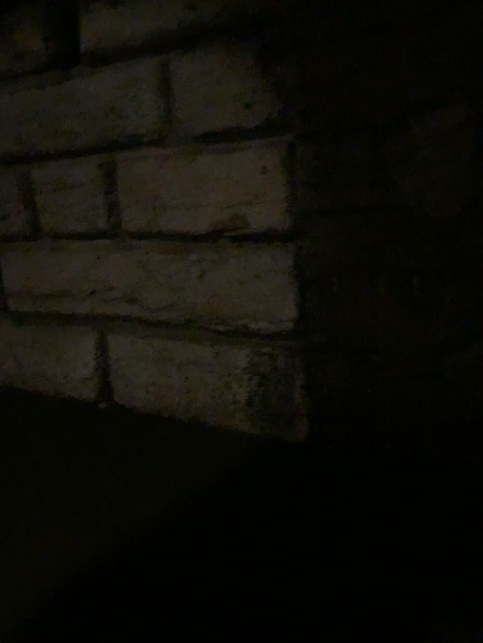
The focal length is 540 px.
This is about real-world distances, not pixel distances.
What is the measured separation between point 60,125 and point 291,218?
1426 millimetres

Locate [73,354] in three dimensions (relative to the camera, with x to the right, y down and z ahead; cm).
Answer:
(-101, 24, 322)

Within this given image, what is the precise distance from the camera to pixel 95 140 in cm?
278

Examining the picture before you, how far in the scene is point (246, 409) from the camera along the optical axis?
8.79ft

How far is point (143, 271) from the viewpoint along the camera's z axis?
282 centimetres

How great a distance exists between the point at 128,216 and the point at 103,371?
0.94 meters

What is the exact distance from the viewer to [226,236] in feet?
8.27

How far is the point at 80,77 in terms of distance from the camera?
9.04ft

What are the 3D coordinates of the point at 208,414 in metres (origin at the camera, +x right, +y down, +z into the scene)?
(-0.16, 0.52, 2.79)

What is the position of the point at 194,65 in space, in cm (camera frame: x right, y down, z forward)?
(-21, -111, 238)

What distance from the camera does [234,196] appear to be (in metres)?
2.44

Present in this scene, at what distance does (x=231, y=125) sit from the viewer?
2.38 m

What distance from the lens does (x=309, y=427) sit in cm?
259

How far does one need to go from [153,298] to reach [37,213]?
0.92 meters

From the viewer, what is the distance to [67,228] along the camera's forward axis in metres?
3.00
